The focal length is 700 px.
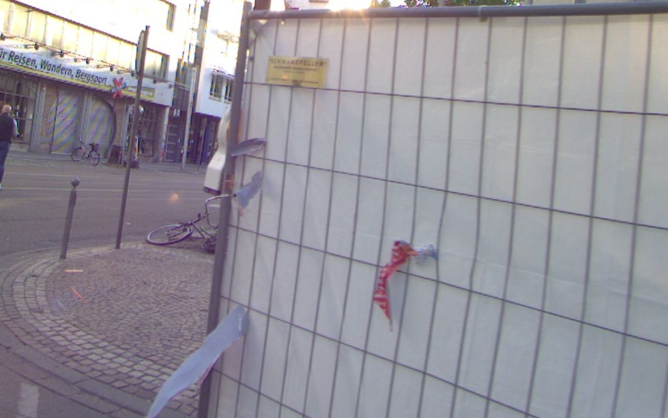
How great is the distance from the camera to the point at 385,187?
2310 millimetres

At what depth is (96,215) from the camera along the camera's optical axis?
12655 millimetres

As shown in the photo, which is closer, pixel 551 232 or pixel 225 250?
pixel 551 232

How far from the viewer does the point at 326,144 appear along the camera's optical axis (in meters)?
2.43

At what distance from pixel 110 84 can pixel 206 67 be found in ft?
37.0

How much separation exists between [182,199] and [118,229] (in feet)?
26.2

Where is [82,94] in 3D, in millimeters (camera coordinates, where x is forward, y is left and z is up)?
(35765, 13489, 5882)

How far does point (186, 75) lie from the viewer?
45.5 meters

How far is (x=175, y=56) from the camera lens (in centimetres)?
4278

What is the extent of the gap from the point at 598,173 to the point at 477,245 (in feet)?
1.27

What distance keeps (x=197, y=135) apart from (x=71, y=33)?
1457cm

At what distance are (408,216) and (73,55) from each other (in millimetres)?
34965

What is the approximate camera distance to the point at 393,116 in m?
2.28

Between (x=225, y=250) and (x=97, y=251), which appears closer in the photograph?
(x=97, y=251)

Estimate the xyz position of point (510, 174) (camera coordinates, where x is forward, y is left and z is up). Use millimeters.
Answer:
(2075, -482, 97)

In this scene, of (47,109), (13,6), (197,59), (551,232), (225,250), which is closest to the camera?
(551,232)

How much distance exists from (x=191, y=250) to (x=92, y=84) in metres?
28.1

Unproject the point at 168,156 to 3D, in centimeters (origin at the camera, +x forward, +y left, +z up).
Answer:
(4717, 1145, 343)

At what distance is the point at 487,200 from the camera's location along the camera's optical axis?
2.11 meters

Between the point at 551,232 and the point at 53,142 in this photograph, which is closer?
the point at 551,232

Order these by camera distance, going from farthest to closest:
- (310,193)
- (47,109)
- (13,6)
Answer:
(47,109), (13,6), (310,193)

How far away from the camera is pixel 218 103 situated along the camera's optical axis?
49.7m

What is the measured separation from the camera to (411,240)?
2266 millimetres
